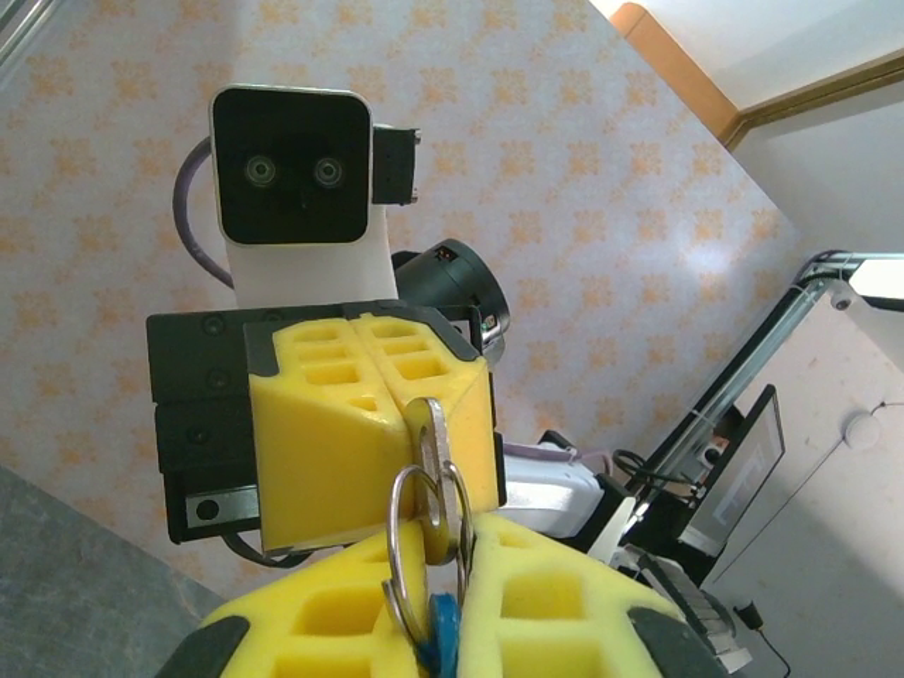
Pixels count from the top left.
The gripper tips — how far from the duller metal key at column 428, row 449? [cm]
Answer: 1.8 centimetres
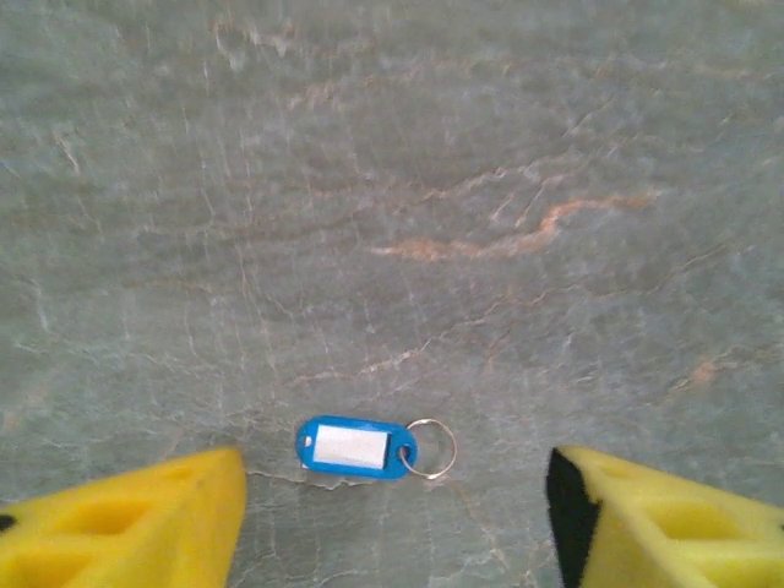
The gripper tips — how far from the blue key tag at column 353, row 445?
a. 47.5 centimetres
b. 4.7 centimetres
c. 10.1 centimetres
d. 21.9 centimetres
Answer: c. 10.1 centimetres
